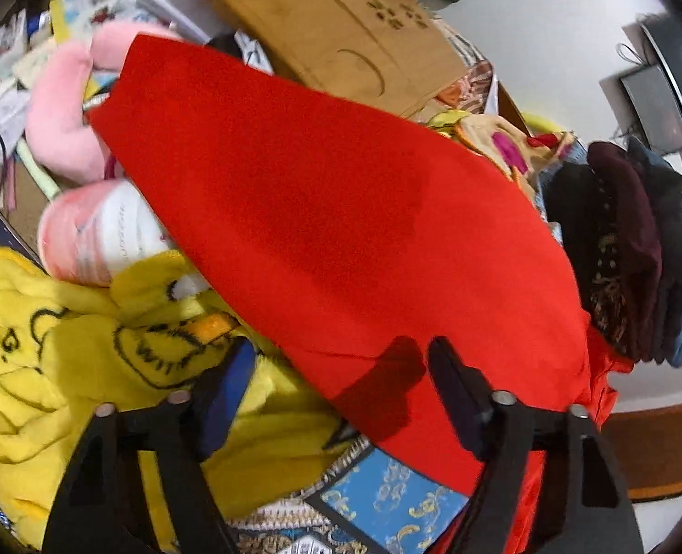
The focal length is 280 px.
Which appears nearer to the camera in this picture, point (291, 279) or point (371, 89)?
point (291, 279)

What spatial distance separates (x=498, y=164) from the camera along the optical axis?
0.942ft

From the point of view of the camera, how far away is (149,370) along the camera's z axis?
0.10 meters

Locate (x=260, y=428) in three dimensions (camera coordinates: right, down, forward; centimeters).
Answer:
(-3.4, 6.4, 10.3)

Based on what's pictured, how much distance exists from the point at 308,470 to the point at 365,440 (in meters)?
0.03

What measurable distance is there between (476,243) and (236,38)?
0.937 ft

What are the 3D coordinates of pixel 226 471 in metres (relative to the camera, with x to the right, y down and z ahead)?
(-0.047, 0.080, 0.088)

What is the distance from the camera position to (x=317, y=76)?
21.7cm

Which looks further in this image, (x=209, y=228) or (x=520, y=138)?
(x=520, y=138)

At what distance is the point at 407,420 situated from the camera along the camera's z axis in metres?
0.12

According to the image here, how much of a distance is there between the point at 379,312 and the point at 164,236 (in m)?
0.11

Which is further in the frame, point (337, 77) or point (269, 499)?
point (337, 77)

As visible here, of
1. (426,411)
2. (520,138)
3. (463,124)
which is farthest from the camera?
(520,138)

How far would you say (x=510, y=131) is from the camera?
1.262ft

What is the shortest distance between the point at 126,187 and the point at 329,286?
127 millimetres

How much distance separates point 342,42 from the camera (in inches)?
9.33

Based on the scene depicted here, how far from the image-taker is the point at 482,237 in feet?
0.46

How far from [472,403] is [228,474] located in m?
0.10

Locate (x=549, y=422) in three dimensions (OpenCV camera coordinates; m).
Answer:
(0.060, 0.042, 0.056)

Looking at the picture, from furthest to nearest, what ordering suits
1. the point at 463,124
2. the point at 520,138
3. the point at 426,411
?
the point at 520,138 > the point at 463,124 > the point at 426,411

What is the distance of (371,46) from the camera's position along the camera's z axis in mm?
264

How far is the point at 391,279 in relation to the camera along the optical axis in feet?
0.42

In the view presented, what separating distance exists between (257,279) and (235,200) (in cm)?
4.2
